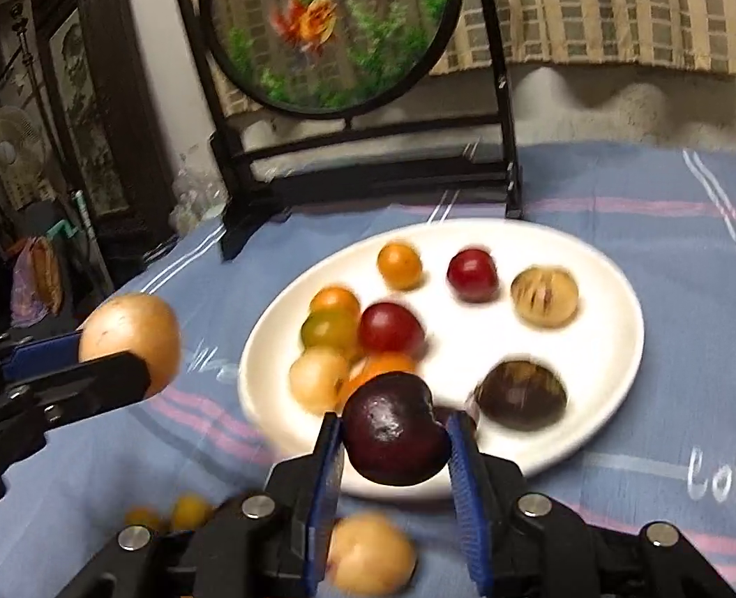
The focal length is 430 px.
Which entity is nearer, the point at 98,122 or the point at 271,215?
the point at 271,215

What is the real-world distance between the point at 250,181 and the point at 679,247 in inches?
19.63

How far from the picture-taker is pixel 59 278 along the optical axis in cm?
156.9

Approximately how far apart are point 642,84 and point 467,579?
40.97 inches

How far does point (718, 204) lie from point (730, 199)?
0.073 feet

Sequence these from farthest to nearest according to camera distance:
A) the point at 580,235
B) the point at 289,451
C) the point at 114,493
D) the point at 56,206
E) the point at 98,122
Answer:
1. the point at 56,206
2. the point at 98,122
3. the point at 580,235
4. the point at 114,493
5. the point at 289,451

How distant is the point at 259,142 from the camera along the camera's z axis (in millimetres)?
1318

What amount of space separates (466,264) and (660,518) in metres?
0.20

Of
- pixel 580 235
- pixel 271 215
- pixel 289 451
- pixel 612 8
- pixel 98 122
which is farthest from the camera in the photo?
pixel 98 122

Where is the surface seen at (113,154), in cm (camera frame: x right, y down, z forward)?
(-95.7, -54.3, 133.6)

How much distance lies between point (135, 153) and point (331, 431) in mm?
1610

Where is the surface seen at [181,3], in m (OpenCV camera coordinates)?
(-0.233, -0.359, 0.395)

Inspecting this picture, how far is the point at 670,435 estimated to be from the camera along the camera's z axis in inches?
6.82

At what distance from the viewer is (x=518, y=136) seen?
38.27 inches

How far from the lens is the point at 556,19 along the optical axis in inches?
27.50

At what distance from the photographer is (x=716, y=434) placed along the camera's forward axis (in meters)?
0.16

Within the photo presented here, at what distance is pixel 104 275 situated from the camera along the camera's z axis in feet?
5.63

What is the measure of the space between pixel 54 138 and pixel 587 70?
2046 mm

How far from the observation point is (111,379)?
0.407 feet

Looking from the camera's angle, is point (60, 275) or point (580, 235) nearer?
point (580, 235)

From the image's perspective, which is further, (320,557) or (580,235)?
(580,235)

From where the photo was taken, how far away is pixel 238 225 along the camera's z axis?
1.724ft

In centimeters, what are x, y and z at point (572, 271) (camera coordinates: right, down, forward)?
(14.4, -2.1, 27.9)
